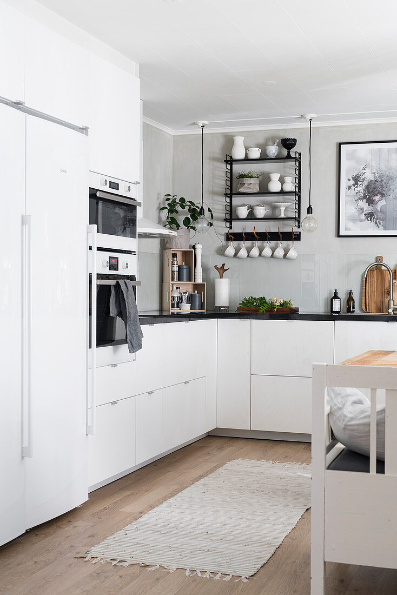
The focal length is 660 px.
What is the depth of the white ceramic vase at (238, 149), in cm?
575.8
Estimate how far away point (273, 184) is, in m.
5.645
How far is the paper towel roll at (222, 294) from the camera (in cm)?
573.4
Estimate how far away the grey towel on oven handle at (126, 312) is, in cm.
357.4
